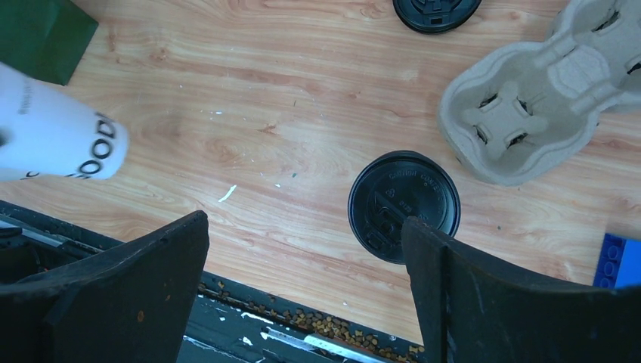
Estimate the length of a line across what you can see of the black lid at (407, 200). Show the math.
True size ≈ 8.5 cm
Opposite edges: (352, 230), (450, 178)
Apparent size = sqrt((450 - 352)^2 + (230 - 178)^2) = 111 px
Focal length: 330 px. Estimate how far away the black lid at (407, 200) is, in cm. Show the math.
Distance from the camera = focal length * true size / apparent size = 330 * 8.5 / 111 = 25.3 cm
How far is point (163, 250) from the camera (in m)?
0.105
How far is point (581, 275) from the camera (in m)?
0.323
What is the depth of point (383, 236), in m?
0.255
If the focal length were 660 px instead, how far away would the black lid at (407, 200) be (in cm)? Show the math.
Distance from the camera = focal length * true size / apparent size = 660 * 8.5 / 111 = 50.5 cm
